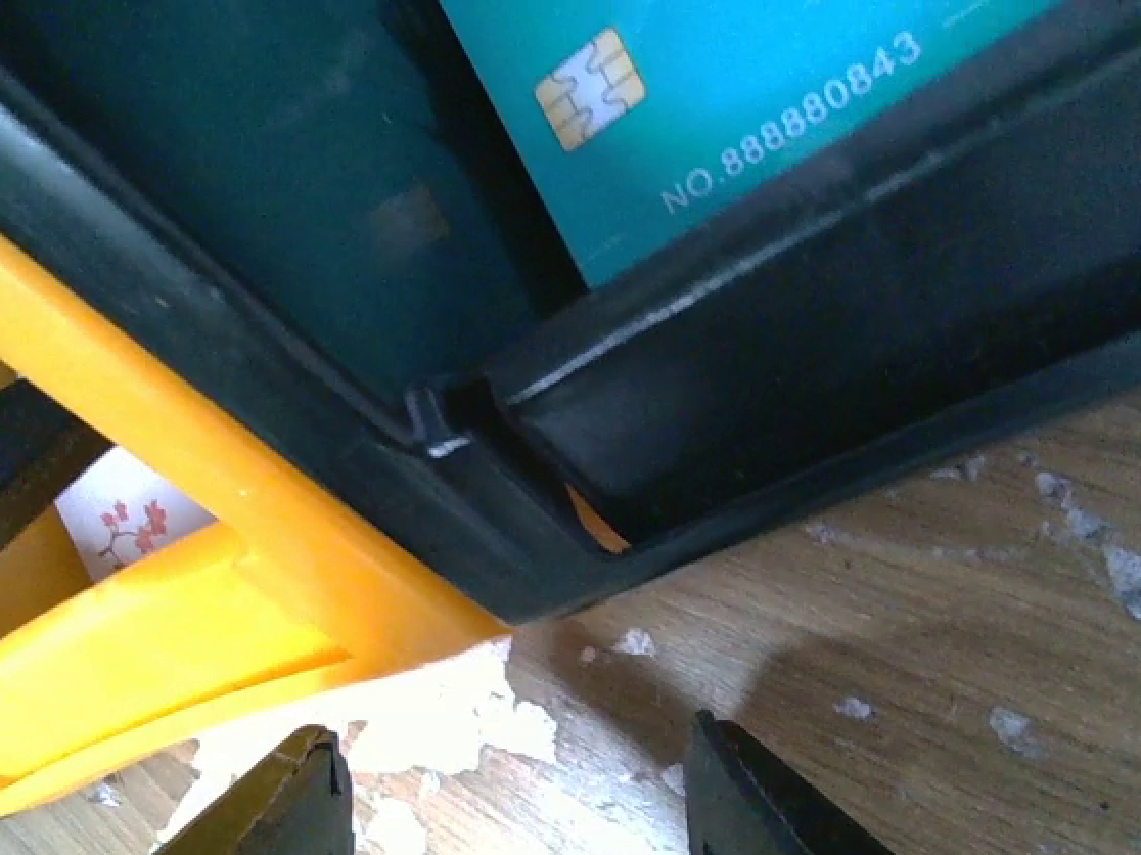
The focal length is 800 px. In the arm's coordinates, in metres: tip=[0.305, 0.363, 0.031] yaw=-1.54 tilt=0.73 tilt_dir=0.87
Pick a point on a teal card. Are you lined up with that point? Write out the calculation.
Teal card: at (645, 111)
Going straight down, the gripper lands at: (590, 731)
Gap right in the image ≈ 0.017 m
Gap up in the image ≈ 0.074 m
Image right, in the arm's axes = (cos(yaw), sin(yaw)) = (cos(-1.54), sin(-1.54)) = (0.031, -1.000)
Image up, in the arm's axes = (-sin(yaw), cos(yaw)) = (1.000, 0.031)
Move = gap right × image right + gap up × image up = 0.017 × (0.031, -1.000) + 0.074 × (1.000, 0.031) = (0.075, -0.015) m
Target = tip + move = (0.305, 0.363) + (0.075, -0.015) = (0.380, 0.348) m
Length of the move = √(0.075² + (-0.015)²) = 0.076 m
Lined up (within 0.02 m)? 0.076 ≥ 0.02, so no
